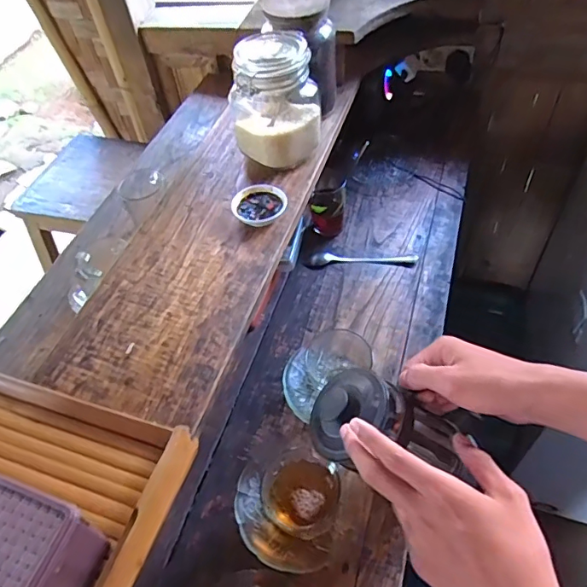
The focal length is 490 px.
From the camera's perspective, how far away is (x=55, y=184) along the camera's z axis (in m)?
1.202

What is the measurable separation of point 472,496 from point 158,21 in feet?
4.048

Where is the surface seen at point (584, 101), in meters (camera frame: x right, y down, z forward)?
(0.624, -0.413, 1.042)

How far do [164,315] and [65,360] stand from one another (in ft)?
0.372

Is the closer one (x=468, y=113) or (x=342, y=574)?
(x=342, y=574)

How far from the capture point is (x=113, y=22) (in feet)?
3.918

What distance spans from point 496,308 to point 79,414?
1.269 metres

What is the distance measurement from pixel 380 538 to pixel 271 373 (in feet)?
0.797

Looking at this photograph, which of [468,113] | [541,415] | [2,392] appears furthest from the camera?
[468,113]

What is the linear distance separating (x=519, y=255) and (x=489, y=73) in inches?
21.79

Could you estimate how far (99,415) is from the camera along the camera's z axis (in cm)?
46.6

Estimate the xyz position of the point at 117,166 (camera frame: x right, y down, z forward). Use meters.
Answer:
(-0.447, -0.322, 1.230)

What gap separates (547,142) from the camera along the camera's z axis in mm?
1182

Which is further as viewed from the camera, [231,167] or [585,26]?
[585,26]

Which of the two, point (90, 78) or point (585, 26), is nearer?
point (585, 26)

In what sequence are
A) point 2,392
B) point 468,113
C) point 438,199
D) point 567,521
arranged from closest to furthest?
point 2,392
point 438,199
point 468,113
point 567,521

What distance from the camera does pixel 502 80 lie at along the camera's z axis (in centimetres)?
104.7

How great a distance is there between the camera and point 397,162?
0.905 m

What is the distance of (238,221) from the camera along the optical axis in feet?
2.063

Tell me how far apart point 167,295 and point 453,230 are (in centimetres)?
48.0

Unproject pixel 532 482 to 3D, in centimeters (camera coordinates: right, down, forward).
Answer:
(62.2, 49.1, 127.0)

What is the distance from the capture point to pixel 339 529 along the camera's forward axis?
1.706 feet

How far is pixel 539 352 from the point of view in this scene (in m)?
1.368
